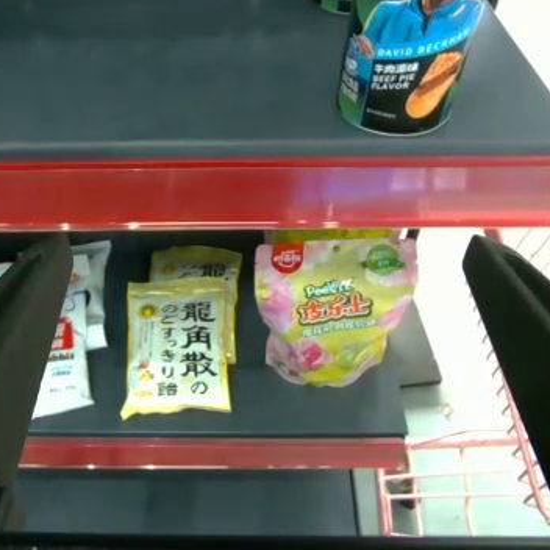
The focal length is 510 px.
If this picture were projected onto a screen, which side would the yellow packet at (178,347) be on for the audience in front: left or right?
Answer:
left
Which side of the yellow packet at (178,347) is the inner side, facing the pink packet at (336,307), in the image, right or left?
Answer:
right
